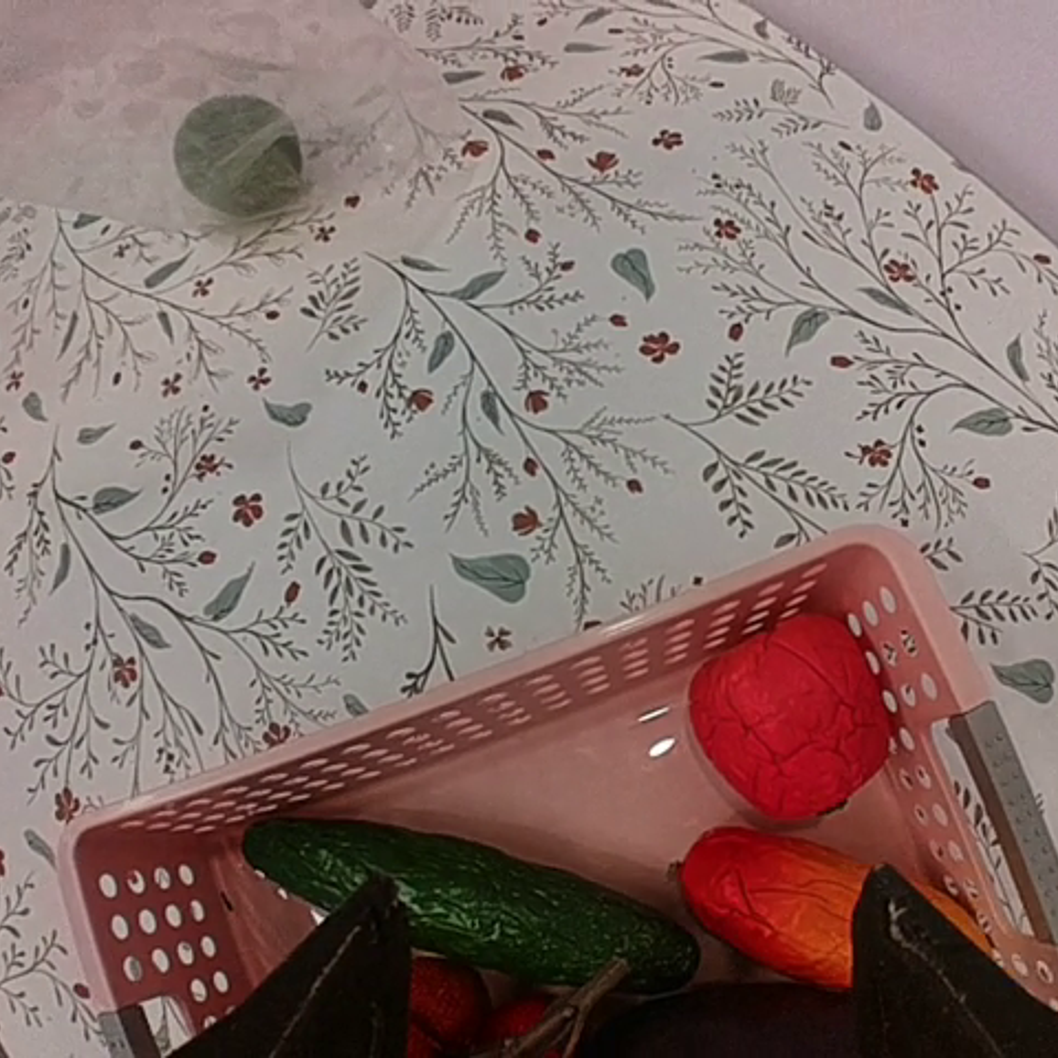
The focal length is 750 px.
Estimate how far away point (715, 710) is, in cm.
23.0
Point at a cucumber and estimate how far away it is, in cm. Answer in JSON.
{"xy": [486, 909], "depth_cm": 21.8}
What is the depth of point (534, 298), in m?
0.345
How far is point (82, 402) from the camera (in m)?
0.337
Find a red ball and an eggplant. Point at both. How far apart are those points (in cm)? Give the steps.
Red ball: at (787, 715), depth ≈ 21.7 cm
Eggplant: at (715, 1019), depth ≈ 19.2 cm
Difference across the image ≈ 9.5 cm
Depth difference = 21.7 - 19.2 = 2.5 cm
Total distance = √(difference across the image² + depth difference²) = √(9.5² + 2.5²) = 9.8 cm
